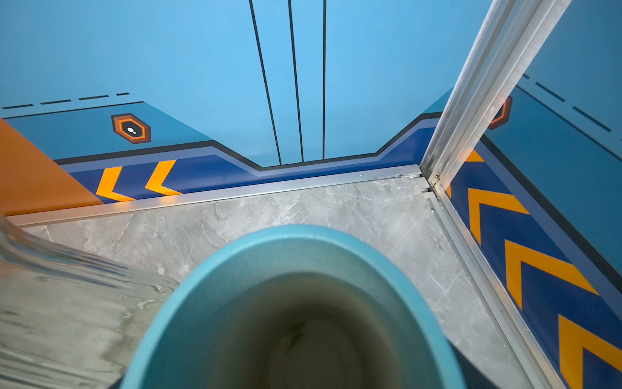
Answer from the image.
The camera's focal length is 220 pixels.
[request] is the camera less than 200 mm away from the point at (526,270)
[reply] nope
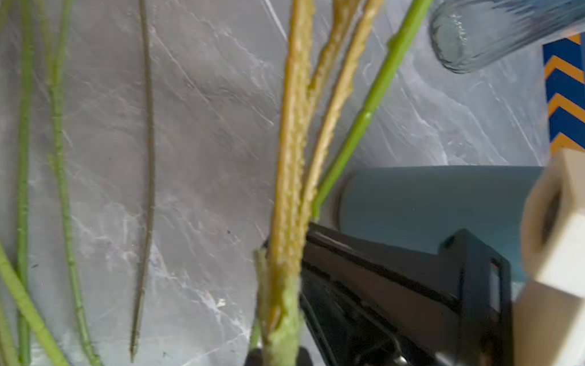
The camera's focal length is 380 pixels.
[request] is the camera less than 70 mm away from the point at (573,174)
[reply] nope
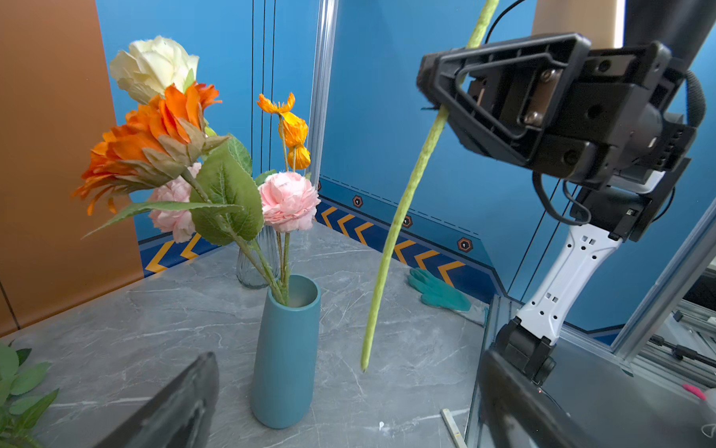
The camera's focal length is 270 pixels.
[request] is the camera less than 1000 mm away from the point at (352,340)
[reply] yep
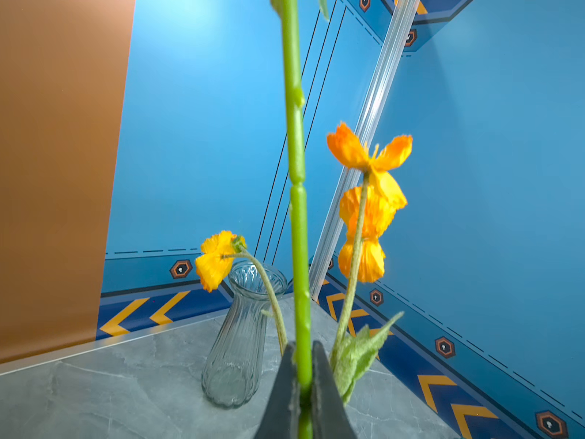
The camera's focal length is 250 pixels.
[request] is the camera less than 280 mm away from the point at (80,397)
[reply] nope
